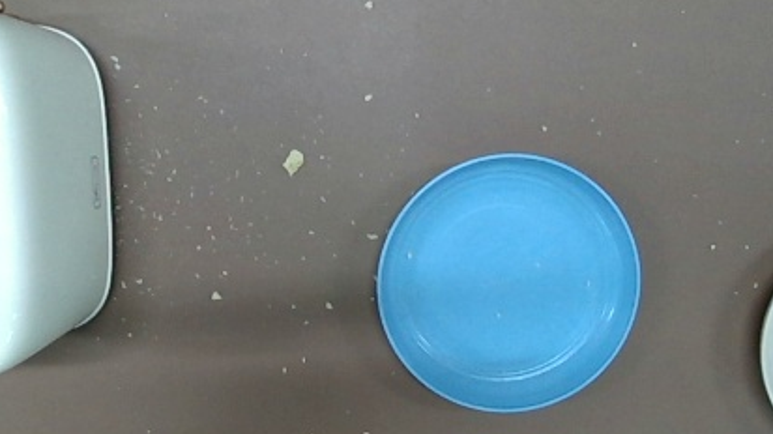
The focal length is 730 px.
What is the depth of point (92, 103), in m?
0.524
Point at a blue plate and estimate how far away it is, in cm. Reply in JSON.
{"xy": [508, 272], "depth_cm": 56.3}
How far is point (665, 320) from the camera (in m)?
0.572
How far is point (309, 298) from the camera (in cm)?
57.3
